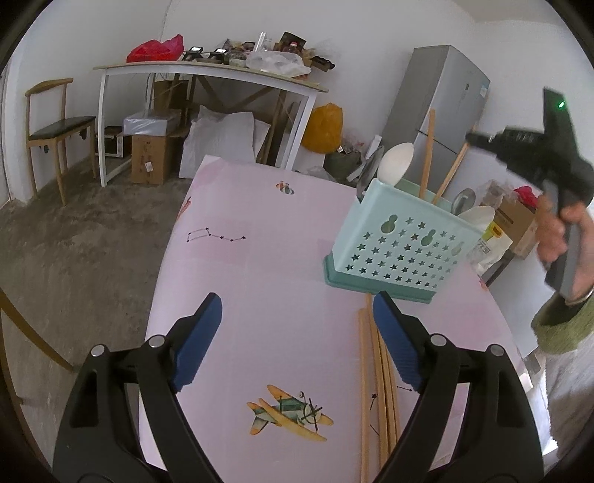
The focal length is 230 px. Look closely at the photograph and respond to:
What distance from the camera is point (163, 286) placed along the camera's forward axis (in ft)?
0.706

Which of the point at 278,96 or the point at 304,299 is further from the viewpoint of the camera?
the point at 278,96

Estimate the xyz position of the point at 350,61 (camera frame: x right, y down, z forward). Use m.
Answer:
(0.487, -1.623, 1.622)

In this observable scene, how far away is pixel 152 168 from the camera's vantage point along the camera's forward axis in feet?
3.565

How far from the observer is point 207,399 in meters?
0.132

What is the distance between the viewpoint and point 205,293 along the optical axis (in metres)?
0.214

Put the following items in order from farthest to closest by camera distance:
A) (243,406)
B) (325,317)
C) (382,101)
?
(382,101), (325,317), (243,406)

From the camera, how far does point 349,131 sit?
2037 millimetres

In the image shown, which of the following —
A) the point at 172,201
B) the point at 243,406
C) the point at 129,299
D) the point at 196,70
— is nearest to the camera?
the point at 243,406

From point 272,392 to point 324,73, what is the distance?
7.399ft

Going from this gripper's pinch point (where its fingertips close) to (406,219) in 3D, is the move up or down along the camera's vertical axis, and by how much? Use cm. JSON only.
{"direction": "up", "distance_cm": 5.3}

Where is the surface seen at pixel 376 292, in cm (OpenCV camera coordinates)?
(10.5, 7.5, 28.7)

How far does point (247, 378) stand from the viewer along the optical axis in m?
0.159

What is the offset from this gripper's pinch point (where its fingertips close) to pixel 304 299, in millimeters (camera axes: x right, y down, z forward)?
(7, 36, 119)

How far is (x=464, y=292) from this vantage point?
362 mm

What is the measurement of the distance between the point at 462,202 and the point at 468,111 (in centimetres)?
199.5

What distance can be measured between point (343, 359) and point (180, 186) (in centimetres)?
134.0

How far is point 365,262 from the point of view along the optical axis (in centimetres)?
26.1

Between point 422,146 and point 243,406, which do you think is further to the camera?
point 422,146

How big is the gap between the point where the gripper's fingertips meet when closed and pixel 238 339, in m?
0.097

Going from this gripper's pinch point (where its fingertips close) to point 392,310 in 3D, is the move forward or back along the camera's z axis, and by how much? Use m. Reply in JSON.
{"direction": "back", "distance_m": 0.037}

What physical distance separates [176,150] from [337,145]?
1.218 meters

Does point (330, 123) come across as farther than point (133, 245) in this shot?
Yes

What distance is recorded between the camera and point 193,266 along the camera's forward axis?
23.7cm

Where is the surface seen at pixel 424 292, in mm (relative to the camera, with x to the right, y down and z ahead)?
(188, 83, 294)

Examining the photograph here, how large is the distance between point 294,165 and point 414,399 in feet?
5.731

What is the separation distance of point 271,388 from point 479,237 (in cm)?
30.3
